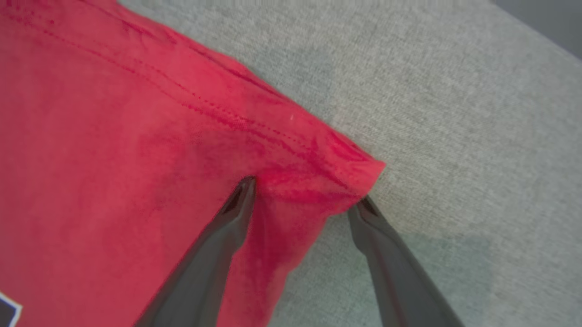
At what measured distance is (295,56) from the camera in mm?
95

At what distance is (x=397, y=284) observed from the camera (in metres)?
0.061

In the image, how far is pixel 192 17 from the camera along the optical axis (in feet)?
0.315

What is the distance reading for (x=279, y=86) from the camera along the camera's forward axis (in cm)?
10.1

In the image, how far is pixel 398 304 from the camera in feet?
0.192

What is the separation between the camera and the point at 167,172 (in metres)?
0.104

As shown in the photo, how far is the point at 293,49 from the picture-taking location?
0.095 meters

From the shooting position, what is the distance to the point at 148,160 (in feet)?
0.340

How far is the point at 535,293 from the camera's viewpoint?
98 mm
